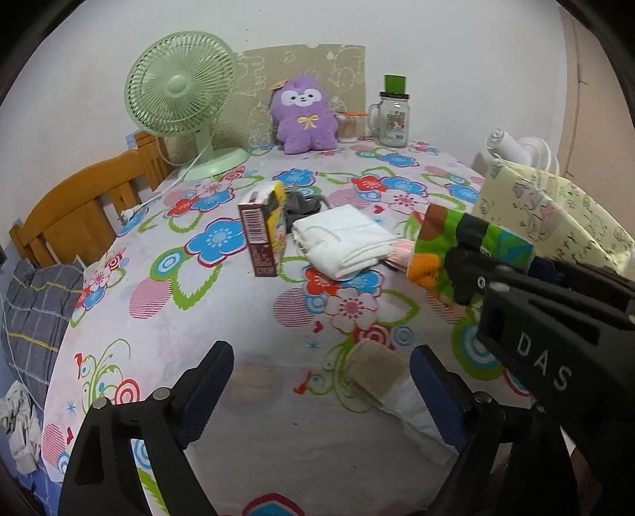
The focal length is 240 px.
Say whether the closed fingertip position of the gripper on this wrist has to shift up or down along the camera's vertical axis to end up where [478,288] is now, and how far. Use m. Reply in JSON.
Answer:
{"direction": "up", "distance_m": 0.030}

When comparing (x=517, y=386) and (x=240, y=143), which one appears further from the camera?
(x=240, y=143)

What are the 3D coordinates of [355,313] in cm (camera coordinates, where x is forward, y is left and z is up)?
(18.4, -2.7, -2.7)

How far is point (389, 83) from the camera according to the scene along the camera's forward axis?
0.41 m

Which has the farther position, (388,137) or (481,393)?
(388,137)

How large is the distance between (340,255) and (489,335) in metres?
0.14

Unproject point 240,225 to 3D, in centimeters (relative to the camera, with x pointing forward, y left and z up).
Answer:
(28.5, 9.8, 6.4)

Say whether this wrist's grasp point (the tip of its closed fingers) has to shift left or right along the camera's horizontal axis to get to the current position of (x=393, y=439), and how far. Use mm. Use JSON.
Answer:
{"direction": "right", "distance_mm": 43}

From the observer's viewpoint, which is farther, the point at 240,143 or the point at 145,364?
the point at 240,143

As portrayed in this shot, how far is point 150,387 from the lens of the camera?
0.455 feet

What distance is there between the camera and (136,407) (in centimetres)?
5.7

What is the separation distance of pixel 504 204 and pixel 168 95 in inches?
19.89

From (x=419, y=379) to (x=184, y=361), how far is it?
161 mm

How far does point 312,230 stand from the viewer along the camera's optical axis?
0.22 meters

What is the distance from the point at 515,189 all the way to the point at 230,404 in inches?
11.01

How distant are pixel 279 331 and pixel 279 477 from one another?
104 mm

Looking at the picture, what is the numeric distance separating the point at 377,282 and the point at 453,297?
0.273 ft

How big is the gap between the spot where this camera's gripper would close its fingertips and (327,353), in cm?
3.5

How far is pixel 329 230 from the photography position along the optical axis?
21.0 cm

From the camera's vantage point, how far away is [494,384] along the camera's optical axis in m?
0.13

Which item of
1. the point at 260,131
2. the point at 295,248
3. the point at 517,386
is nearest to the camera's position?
the point at 517,386

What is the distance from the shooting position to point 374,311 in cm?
18.4

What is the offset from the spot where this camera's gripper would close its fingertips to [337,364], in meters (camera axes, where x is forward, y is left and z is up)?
(0.024, -0.011, -0.023)

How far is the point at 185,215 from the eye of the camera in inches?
12.65

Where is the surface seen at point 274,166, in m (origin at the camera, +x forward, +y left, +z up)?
(0.438, 0.091, 0.218)

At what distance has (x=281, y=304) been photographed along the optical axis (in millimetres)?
194

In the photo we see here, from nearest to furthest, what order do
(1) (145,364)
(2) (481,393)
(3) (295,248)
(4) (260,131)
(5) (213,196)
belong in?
1. (2) (481,393)
2. (1) (145,364)
3. (3) (295,248)
4. (5) (213,196)
5. (4) (260,131)
